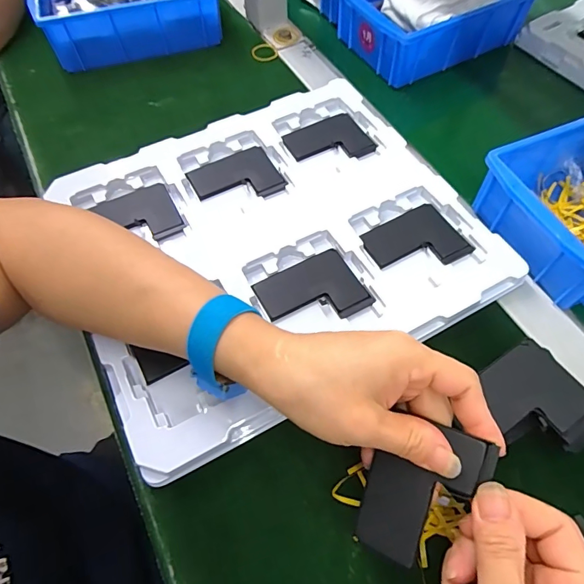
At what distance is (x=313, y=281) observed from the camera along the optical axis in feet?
1.127

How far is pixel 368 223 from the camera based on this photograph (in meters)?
0.374

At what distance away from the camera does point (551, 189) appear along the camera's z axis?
0.395 meters

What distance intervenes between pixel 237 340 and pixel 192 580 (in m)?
0.148

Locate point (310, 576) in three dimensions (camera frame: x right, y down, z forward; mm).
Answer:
(11, 170, 255)

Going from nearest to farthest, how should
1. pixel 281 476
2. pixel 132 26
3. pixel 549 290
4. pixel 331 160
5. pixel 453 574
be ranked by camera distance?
pixel 453 574, pixel 281 476, pixel 549 290, pixel 331 160, pixel 132 26

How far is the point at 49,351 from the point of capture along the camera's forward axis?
108.7 cm

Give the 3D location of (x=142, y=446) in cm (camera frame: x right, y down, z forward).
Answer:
(-9.5, 9.7, 27.0)

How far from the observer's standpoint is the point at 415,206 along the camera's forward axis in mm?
386

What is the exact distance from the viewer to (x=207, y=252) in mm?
351

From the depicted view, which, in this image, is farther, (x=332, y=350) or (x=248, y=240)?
(x=248, y=240)

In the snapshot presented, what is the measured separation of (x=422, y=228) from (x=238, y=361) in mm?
218

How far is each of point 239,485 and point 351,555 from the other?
80 mm

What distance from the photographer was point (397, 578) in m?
0.251

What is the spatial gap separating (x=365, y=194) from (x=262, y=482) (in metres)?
0.249

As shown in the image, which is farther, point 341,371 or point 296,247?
point 296,247

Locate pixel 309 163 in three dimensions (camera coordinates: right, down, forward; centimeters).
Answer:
(1.7, -12.3, 40.8)

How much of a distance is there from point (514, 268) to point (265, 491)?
25.1 cm

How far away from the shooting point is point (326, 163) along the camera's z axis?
408mm

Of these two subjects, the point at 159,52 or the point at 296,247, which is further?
the point at 159,52

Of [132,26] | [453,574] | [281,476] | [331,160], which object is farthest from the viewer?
[132,26]

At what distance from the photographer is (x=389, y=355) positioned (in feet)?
0.704

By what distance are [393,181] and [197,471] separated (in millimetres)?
289
